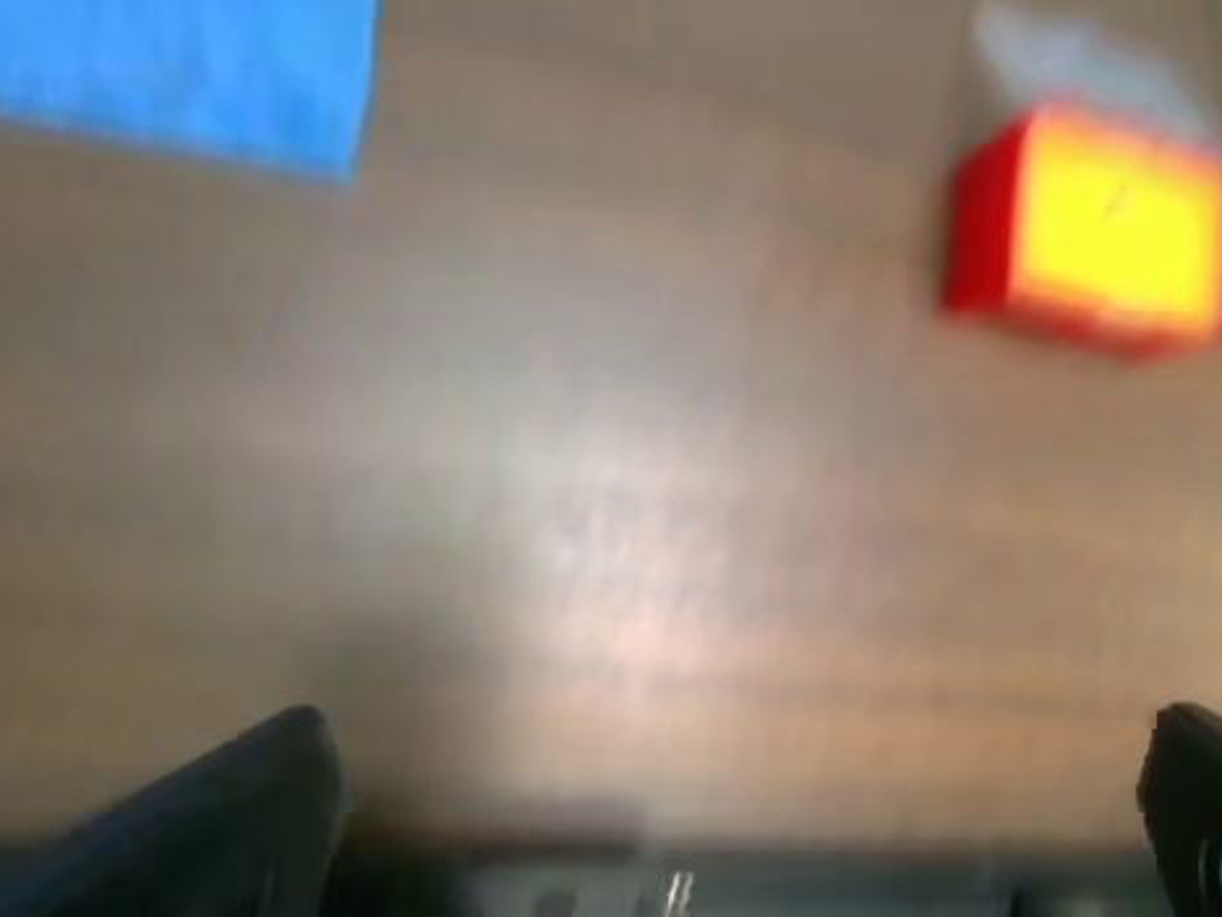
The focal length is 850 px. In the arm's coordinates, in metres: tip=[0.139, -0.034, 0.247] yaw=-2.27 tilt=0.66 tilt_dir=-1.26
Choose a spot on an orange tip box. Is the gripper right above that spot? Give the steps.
Orange tip box: pixel (1095, 207)
Going straight down, the gripper lands at: (514, 583)
Error right in the picture ≈ 0.240 m
Error up in the picture ≈ 0.167 m
Picture right, in the arm's axes = (cos(yaw), sin(yaw)) = (cos(-2.27), sin(-2.27)) = (-0.644, -0.765)
Picture up, in the arm's axes = (-sin(yaw), cos(yaw)) = (0.765, -0.644)
Move = error right × picture right + error up × picture up = 0.240 × (-0.644, -0.765) + 0.167 × (0.765, -0.644) = (-0.027, -0.291) m
Goal = tip + move = (0.139, -0.034) + (-0.027, -0.291) = (0.112, -0.325) m
Distance to move = √((-0.027)² + (-0.291)²) = 0.292 m
Lined up (within 0.02 m)? 0.292 ≥ 0.02, so no
